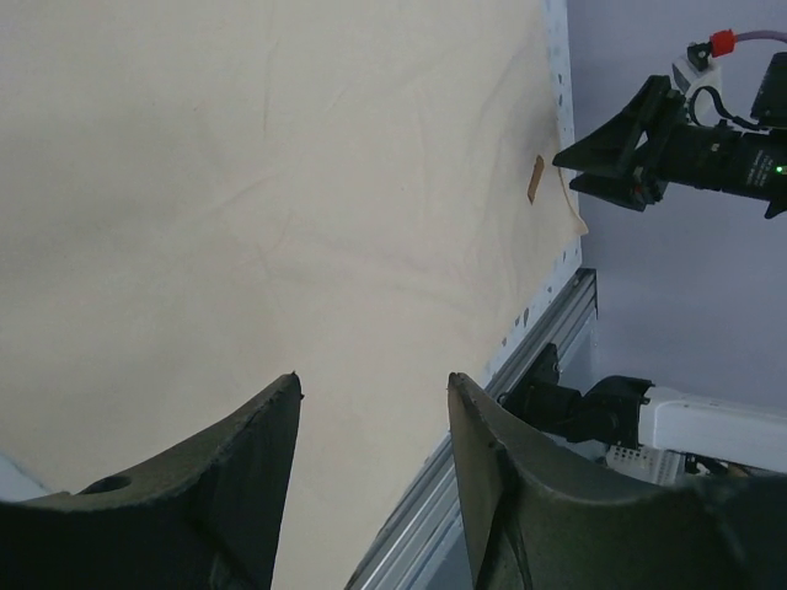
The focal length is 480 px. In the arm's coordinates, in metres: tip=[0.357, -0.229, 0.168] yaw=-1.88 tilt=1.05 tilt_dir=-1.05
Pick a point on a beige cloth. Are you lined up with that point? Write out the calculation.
Beige cloth: at (258, 189)
Spot straight below the gripper: (154, 316)
Error right in the image: about 0.065 m
Error up in the image: about 0.068 m
Image right, in the arm's axes = (cos(yaw), sin(yaw)) = (cos(-1.88), sin(-1.88)) = (-0.304, -0.953)
Image up, in the arm's axes = (-sin(yaw), cos(yaw)) = (0.953, -0.304)
Move = error right * image right + error up * image up = 0.065 * (-0.304, -0.953) + 0.068 * (0.953, -0.304) = (0.045, -0.083) m
Goal = tip + move = (0.357, -0.229) + (0.045, -0.083) = (0.402, -0.312) m
Length of the move = sqrt(0.045^2 + (-0.083)^2) = 0.094 m
Lined up (within 0.02 m)? 0.094 >= 0.02, so no
